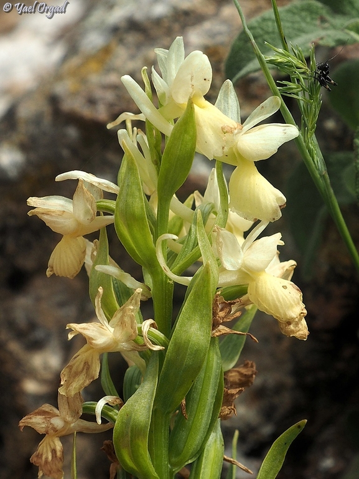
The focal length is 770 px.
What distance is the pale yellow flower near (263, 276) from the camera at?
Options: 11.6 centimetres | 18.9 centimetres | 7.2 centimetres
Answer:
11.6 centimetres
